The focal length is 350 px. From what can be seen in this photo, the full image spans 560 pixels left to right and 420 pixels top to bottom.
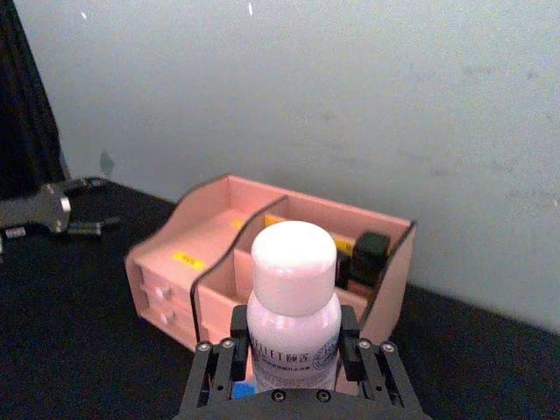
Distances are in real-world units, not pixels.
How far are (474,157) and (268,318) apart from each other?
14.74 inches

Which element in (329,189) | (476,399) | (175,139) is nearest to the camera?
(476,399)

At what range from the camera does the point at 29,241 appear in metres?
0.61

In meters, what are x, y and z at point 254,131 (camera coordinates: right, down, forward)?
(-0.042, -0.131, 0.572)

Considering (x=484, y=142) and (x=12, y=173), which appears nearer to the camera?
(x=484, y=142)

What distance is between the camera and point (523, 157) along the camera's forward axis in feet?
1.25

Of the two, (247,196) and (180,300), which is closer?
(180,300)

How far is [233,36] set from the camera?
52.6 centimetres

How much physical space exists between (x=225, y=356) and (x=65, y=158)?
1.07 metres

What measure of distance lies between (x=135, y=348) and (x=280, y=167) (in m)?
0.33

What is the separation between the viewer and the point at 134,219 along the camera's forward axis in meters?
0.69

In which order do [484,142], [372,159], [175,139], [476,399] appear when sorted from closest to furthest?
1. [476,399]
2. [484,142]
3. [372,159]
4. [175,139]

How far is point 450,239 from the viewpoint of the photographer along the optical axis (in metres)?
0.46

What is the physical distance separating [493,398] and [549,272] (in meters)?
0.17

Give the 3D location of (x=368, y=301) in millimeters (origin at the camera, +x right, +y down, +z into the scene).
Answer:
(77, 80, 302)

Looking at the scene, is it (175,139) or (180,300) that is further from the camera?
(175,139)

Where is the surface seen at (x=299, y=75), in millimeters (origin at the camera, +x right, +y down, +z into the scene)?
(27, -191, 490)

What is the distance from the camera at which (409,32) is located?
1.292 ft

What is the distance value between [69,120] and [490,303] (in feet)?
3.31

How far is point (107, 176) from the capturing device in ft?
2.95

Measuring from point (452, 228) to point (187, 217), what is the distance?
35.2 cm

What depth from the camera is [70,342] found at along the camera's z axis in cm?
40.1

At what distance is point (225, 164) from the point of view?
25.13 inches
